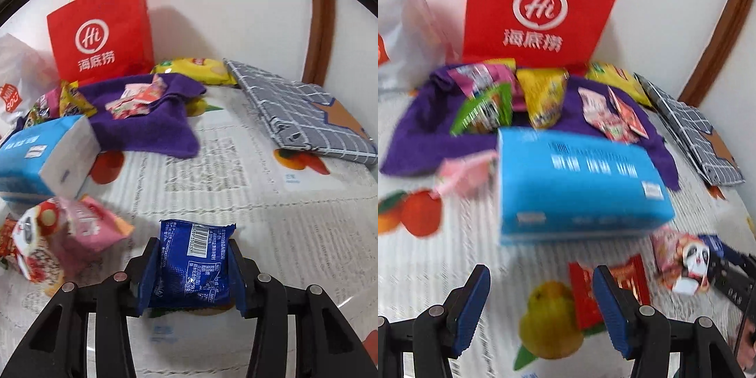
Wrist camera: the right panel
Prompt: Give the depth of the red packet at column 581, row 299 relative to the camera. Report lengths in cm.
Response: Estimated at 14.6 centimetres.

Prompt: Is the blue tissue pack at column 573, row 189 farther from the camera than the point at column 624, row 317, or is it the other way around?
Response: The blue tissue pack at column 573, row 189.

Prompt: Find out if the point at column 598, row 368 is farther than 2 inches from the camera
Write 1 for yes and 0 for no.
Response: 1

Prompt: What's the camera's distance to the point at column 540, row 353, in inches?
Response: Depth: 4.6 inches.

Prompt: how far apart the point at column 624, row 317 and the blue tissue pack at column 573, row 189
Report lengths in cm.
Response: roughly 9.4 centimetres

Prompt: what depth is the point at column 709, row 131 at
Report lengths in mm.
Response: 503 millimetres, roughly.

